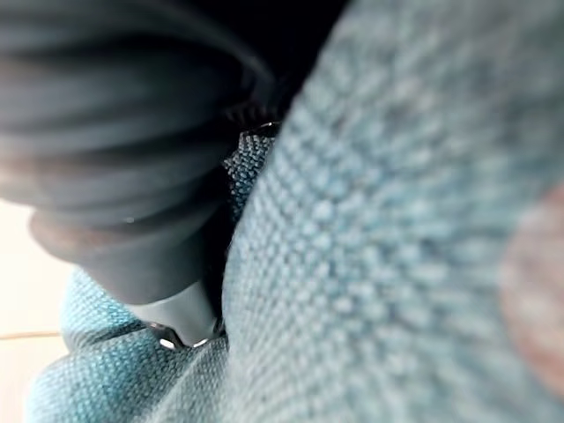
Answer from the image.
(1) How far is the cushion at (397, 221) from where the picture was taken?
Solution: The cushion at (397, 221) sits about 33 millimetres away.
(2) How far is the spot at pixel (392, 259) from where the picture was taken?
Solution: The spot at pixel (392, 259) sits about 34 millimetres away.
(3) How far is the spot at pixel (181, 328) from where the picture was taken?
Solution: The spot at pixel (181, 328) sits about 68 millimetres away.
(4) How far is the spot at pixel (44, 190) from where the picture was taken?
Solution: The spot at pixel (44, 190) sits about 39 millimetres away.
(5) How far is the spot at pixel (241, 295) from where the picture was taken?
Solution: The spot at pixel (241, 295) sits about 56 millimetres away.
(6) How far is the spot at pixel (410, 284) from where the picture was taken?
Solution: The spot at pixel (410, 284) sits about 32 millimetres away.
